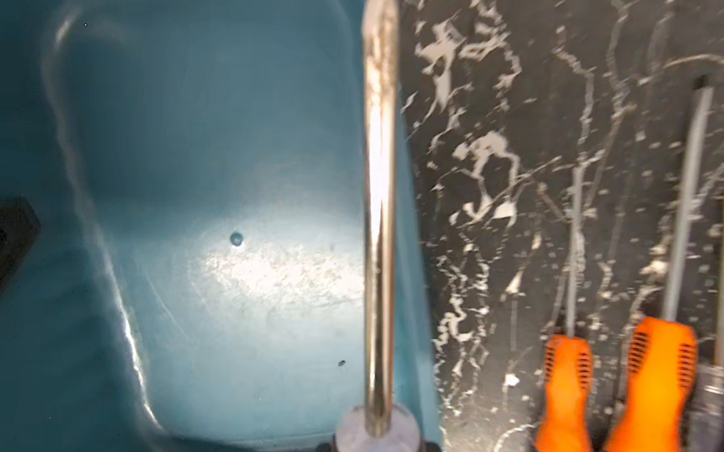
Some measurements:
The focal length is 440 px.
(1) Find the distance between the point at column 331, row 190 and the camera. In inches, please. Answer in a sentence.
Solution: Seen from the camera, the point at column 331, row 190 lies at a depth of 8.0 inches.
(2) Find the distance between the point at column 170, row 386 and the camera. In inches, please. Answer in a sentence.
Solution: Seen from the camera, the point at column 170, row 386 lies at a depth of 9.1 inches.
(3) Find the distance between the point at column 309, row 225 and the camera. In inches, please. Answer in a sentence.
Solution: Seen from the camera, the point at column 309, row 225 lies at a depth of 8.2 inches.
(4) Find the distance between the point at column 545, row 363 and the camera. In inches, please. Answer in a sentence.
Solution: Seen from the camera, the point at column 545, row 363 lies at a depth of 8.0 inches.
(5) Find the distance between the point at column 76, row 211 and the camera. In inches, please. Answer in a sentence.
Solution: Seen from the camera, the point at column 76, row 211 lies at a depth of 8.4 inches.
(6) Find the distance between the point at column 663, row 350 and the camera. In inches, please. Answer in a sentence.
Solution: Seen from the camera, the point at column 663, row 350 lies at a depth of 6.8 inches.
